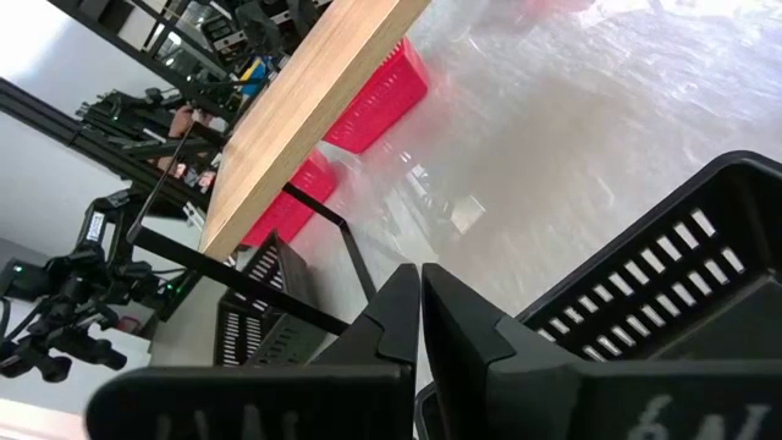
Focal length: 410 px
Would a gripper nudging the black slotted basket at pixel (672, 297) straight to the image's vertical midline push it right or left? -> left
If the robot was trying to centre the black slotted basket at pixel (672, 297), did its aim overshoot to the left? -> yes
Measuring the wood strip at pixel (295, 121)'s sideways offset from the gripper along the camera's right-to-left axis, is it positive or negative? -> positive
